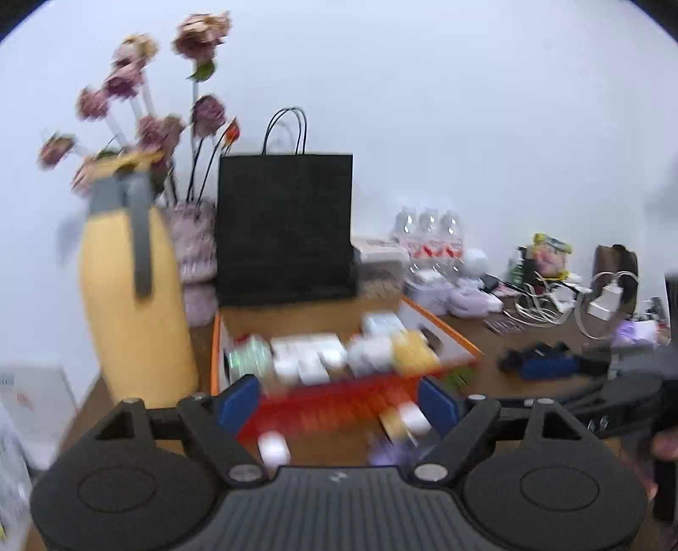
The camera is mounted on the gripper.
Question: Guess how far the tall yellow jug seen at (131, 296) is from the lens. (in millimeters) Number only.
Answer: 291

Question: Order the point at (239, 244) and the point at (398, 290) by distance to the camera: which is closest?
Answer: point at (239, 244)

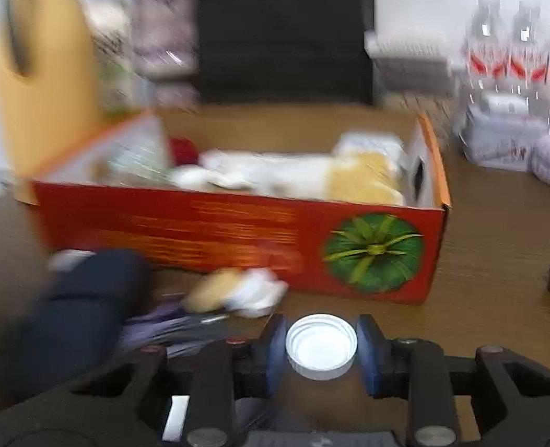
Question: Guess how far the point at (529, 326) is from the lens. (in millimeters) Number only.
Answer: 202

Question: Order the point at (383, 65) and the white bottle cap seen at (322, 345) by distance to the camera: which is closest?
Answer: white bottle cap seen at (322, 345)

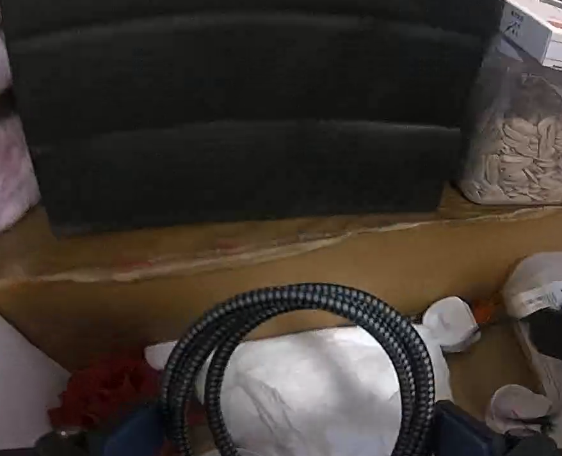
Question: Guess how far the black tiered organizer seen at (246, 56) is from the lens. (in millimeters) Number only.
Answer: 231

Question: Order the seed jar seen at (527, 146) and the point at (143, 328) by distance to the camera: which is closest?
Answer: point at (143, 328)

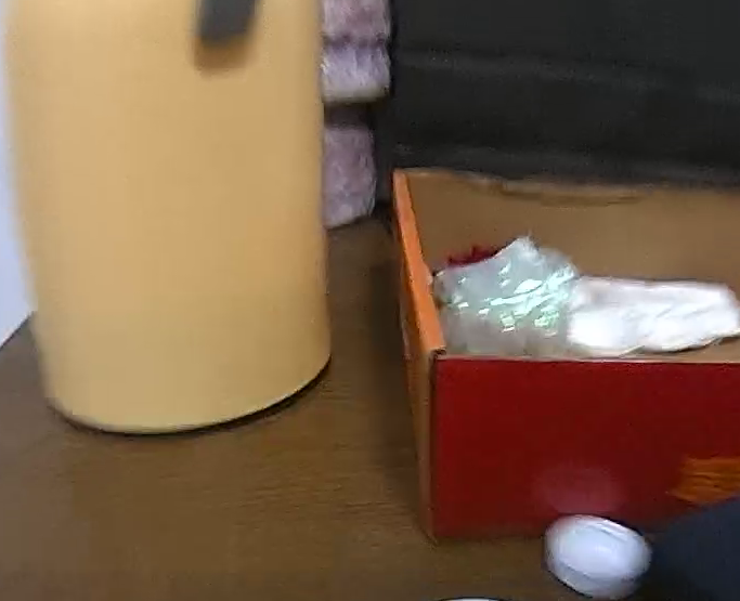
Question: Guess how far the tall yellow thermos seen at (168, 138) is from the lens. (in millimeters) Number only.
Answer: 291

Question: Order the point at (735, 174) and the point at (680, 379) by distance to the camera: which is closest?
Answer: point at (680, 379)

